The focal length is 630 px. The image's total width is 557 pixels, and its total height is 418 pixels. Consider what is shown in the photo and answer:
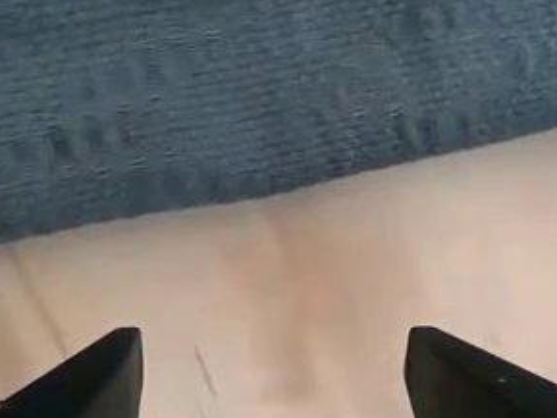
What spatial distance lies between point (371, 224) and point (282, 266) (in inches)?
0.83

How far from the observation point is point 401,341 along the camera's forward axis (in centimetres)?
13.9

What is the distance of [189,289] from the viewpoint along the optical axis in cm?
12.8

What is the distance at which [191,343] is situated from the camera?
0.129 meters

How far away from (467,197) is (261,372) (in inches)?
2.30

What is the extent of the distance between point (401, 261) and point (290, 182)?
1.29 inches

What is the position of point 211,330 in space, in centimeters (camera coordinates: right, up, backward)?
(-1.4, -2.6, -12.9)

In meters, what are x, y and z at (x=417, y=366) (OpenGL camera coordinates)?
(0.023, -0.026, -0.103)

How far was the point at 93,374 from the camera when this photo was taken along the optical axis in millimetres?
79

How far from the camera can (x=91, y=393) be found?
73 mm

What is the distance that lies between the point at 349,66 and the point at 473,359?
5.9 cm

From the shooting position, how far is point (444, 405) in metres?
0.093

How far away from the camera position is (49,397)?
0.071 m

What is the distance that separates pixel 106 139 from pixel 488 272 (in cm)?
8.7

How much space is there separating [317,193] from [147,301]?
42 mm

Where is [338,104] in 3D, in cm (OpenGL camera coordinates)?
(1.1, 1.9, -12.1)

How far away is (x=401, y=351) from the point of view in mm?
139

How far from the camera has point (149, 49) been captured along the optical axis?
11.4cm
